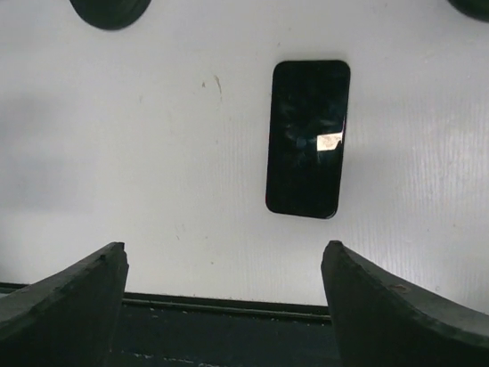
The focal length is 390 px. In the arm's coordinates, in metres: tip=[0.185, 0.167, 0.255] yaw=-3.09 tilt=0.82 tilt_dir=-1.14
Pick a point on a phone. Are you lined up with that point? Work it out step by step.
Phone: at (310, 82)
Where the gripper would land if lowered vertically: (319, 190)
Offset right in the image ≈ -0.010 m
Offset up in the image ≈ 0.101 m
Image right, in the arm's axes = (cos(yaw), sin(yaw)) = (cos(-3.09), sin(-3.09)) = (-0.999, -0.052)
Image up, in the arm's axes = (-sin(yaw), cos(yaw)) = (0.052, -0.999)
Move = offset right · image right + offset up · image up = -0.010 · (-0.999, -0.052) + 0.101 · (0.052, -0.999) = (0.015, -0.100) m
New position = tip + move = (0.185, 0.167) + (0.015, -0.100) = (0.200, 0.067) m
Distance to move = √(0.015² + (-0.100)²) = 0.101 m
Lined up (within 0.02 m)? 0.101 ≥ 0.02, so no
